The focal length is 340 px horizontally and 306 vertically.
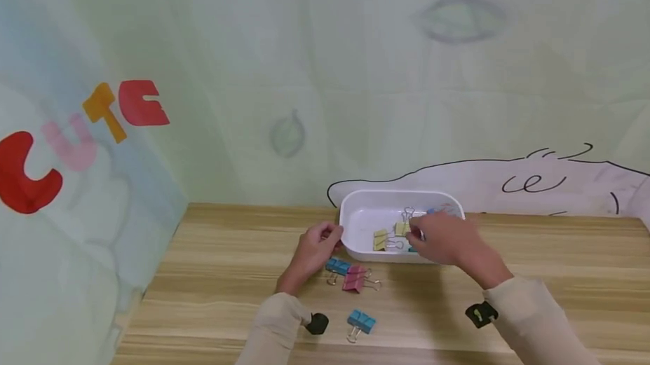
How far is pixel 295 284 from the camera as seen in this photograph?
0.550m

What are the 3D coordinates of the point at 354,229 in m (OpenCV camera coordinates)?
(0.061, 0.107, 0.710)

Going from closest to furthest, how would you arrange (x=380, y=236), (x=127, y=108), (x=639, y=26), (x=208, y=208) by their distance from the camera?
1. (x=639, y=26)
2. (x=127, y=108)
3. (x=380, y=236)
4. (x=208, y=208)

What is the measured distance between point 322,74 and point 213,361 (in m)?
0.520

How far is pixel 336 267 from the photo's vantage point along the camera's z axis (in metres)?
0.655

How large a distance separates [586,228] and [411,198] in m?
0.375

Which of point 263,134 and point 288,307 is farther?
point 263,134

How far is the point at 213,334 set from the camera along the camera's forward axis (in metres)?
0.591

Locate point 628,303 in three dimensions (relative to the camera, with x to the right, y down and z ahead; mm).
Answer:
(525, 232, 580)

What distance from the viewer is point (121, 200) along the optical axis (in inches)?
22.49

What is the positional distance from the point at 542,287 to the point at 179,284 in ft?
1.937

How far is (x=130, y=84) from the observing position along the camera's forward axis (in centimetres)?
54.6

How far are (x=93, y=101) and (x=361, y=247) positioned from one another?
0.530 m

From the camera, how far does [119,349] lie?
23.07 inches

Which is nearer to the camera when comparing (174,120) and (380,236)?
(174,120)

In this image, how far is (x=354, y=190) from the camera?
71.3cm

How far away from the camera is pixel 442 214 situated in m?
0.528

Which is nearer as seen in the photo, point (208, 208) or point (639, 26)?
point (639, 26)

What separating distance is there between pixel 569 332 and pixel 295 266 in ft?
1.229

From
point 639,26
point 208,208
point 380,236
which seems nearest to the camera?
point 639,26

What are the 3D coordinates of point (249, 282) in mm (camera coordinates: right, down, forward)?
(-140, 205, 656)

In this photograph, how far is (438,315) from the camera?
0.597 metres

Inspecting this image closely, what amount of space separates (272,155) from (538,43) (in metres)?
0.466
